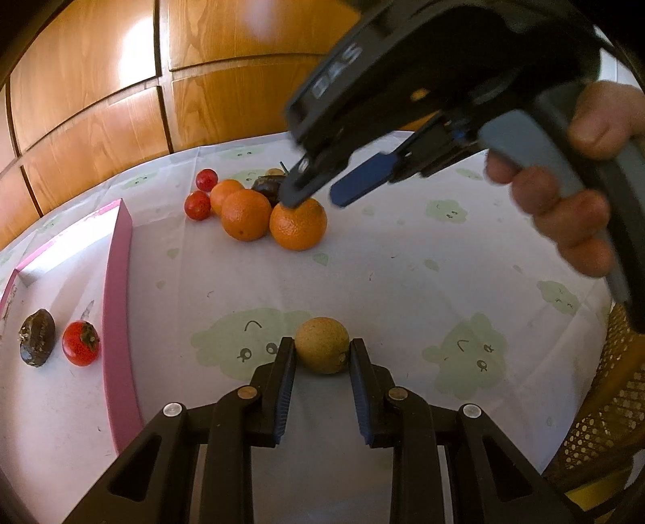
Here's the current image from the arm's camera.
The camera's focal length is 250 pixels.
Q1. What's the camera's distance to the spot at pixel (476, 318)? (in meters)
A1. ~0.142 m

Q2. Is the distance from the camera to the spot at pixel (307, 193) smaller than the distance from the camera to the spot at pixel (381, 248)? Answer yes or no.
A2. yes

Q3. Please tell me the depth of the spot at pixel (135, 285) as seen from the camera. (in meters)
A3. ~0.146 m

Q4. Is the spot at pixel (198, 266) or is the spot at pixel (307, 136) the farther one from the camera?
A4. the spot at pixel (198, 266)

